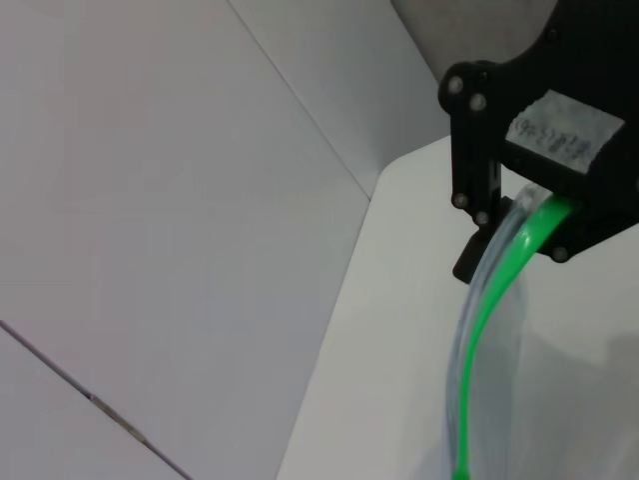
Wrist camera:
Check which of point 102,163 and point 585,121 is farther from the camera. It's point 102,163.
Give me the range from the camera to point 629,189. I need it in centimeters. Its depth is about 17.2 centimetres.
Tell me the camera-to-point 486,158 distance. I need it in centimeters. I'd say 19.0 centimetres.
